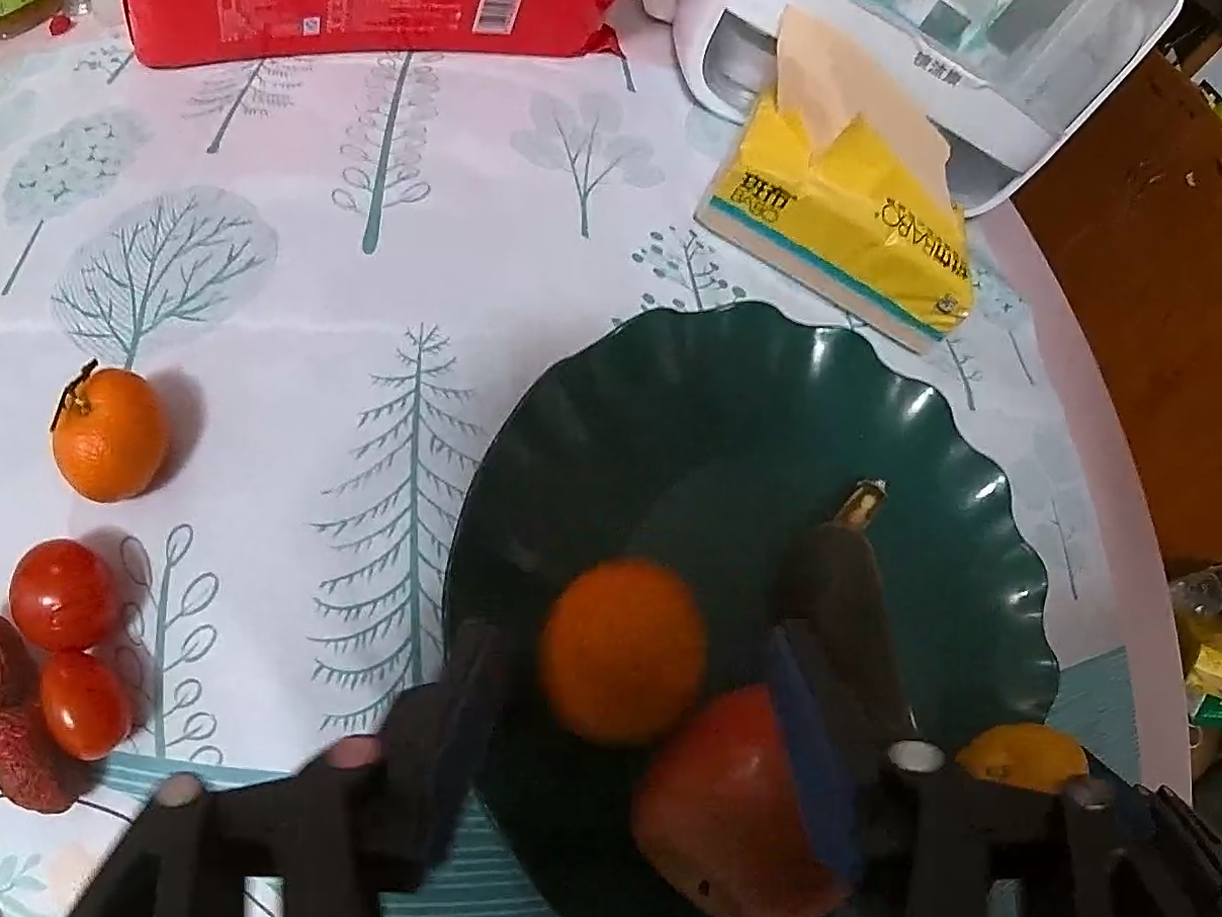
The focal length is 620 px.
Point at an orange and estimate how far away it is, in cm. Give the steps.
Position in the image: (621, 639)
Edges: (622, 559), (622, 745)
Apparent span = 745 - 559 = 186 px
Real span ≈ 4.6 cm
Distance from the camera = focal length · real span / apparent span = 620 · 4.6 / 186 = 15.3 cm
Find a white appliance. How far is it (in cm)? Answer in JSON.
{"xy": [1065, 45], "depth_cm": 23.5}
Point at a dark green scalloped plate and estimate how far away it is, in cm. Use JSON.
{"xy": [689, 442], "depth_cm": 21.5}
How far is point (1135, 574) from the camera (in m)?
0.309
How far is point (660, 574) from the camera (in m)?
0.156
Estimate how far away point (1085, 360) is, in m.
0.386
